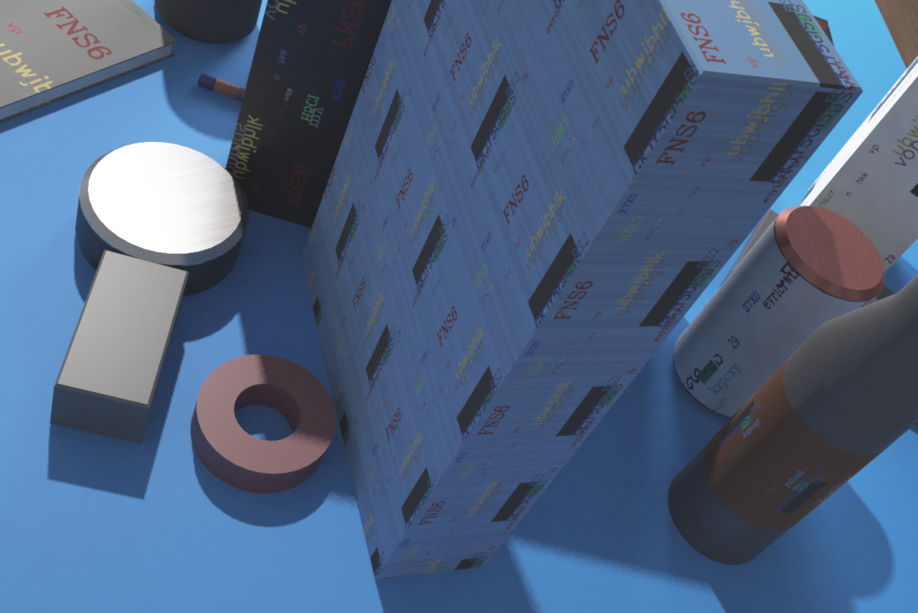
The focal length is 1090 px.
<question>If you stretched a string from the surface at (658, 365) straight to the box seen at (538, 234), how long would it be? Reply in plain English.</question>
<answer>Straight-line distance, the surface at (658, 365) to the box seen at (538, 234): 312 millimeters.</answer>
<question>The surface at (638, 583) from the surface at (36, 404), distance? Reply in plain English.</question>
<answer>Straight-line distance, the surface at (638, 583) to the surface at (36, 404): 305 millimeters.</answer>
<question>I need the depth offset of the surface at (658, 365) relative to the surface at (653, 352), please. Use a full sentence.</question>
<answer>The extra depth of the surface at (658, 365) over the surface at (653, 352) is 256 millimeters.</answer>
<question>Find the distance between the can seen at (163, 211) and the camera. Use a full sentence.</question>
<answer>From where the picture was taken, the can seen at (163, 211) is about 550 millimeters away.</answer>
